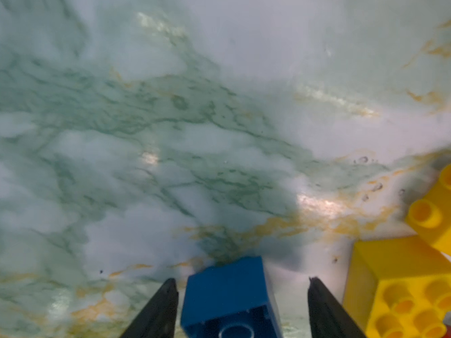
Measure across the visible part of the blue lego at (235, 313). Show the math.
Physical size: about 3.4 cm
Endpoints: (183, 329), (274, 303)
Apparent size = sqrt((274 - 183)^2 + (329 - 303)^2) = 95 px
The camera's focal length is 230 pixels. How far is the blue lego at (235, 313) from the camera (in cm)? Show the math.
Distance = focal length * physical size / apparent size = 230 * 3.4 / 95 = 8.2 cm
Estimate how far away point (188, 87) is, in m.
0.072
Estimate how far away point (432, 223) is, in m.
0.084
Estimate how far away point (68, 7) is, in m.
0.062
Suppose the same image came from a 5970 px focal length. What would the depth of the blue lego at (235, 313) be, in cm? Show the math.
Distance = focal length * physical size / apparent size = 5970 * 3.4 / 95 = 213.7 cm
